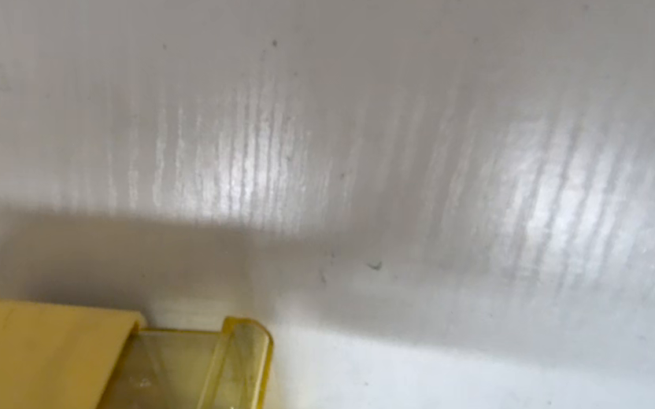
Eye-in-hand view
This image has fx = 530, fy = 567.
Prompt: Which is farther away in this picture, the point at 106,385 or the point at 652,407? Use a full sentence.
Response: Of the point at 106,385 and the point at 652,407, the more remote from the camera is the point at 652,407.

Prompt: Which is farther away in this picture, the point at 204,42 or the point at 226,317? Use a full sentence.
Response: Of the point at 204,42 and the point at 226,317, the more remote from the camera is the point at 226,317.

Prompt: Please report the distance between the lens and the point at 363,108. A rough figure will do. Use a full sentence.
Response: From the viewpoint of this photo, the point at 363,108 is 10 cm away.

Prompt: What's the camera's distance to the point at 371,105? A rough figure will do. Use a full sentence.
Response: Seen from the camera, the point at 371,105 lies at a depth of 10 cm.

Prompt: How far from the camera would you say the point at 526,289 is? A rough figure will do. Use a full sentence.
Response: In camera coordinates, the point at 526,289 has a depth of 11 cm.

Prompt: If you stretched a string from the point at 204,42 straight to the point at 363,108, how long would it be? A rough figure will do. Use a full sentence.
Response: A straight line from the point at 204,42 to the point at 363,108 would be 3 cm long.

